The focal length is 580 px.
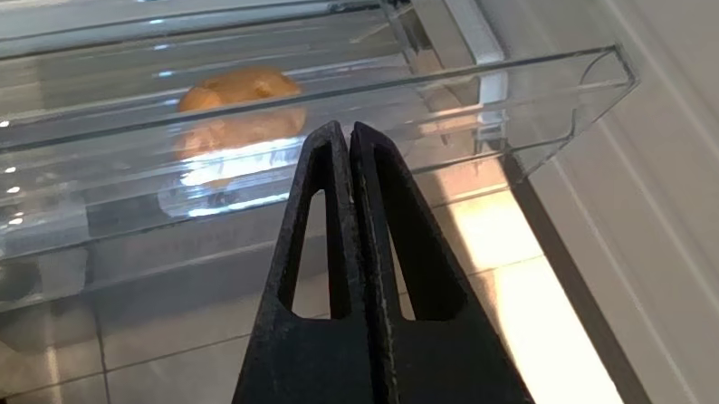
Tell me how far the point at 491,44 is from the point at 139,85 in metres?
0.27

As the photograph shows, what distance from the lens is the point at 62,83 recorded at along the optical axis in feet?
1.40

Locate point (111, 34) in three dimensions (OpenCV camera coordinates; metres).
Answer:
(-0.200, -0.135, 0.447)

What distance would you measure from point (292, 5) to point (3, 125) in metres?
0.25

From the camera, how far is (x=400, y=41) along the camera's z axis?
0.51 metres

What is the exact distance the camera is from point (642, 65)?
372 millimetres

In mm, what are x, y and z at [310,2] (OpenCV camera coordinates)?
(-44, -176, 502)

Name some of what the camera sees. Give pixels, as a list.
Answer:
- bun (238, 89)

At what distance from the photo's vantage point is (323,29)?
497 millimetres

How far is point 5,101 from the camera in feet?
1.34

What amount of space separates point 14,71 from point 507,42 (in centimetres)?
37.3

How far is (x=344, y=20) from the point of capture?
1.663ft

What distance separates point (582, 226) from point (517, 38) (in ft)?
0.51

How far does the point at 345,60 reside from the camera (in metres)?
0.49

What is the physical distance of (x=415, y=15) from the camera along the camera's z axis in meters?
0.49
